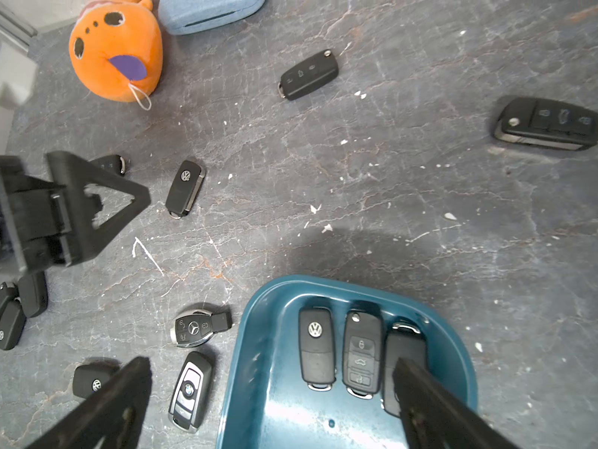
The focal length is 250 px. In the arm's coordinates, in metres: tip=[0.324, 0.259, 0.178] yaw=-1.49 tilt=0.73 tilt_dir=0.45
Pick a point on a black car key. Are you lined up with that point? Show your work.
Black car key: pixel (317, 69)
Where the gripper would land, going straight down: (326, 317)
Gap right in the picture ~ 0.000 m
Gap up in the picture ~ 0.244 m
Picture right, in the arm's axes = (cos(yaw), sin(yaw)) = (cos(-1.49), sin(-1.49)) = (0.081, -0.997)
Picture up, in the arm's axes = (-sin(yaw), cos(yaw)) = (0.997, 0.081)
Move = gap right * picture right + gap up * picture up = 0.000 * (0.081, -0.997) + 0.244 * (0.997, 0.081) = (0.243, 0.020) m
Target = tip + move = (0.324, 0.259) + (0.243, 0.020) = (0.567, 0.279) m
Distance to move = sqrt(0.243**2 + 0.020**2) = 0.244 m
Lined up (within 0.02 m)? 0.244 >= 0.02, so no
